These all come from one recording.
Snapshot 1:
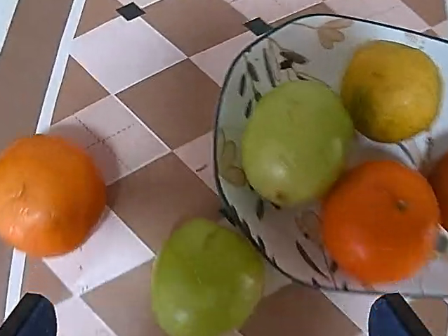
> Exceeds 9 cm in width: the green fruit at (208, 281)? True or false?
False.
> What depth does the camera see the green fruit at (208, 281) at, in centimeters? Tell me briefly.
18.6 cm.
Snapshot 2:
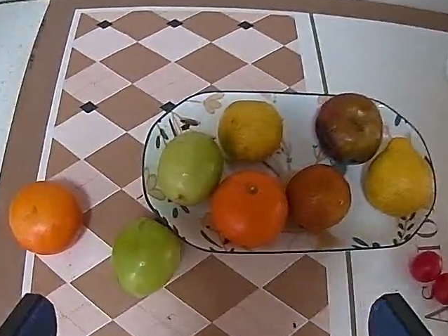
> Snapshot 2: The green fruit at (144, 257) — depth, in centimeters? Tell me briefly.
Approximately 32.0 cm.
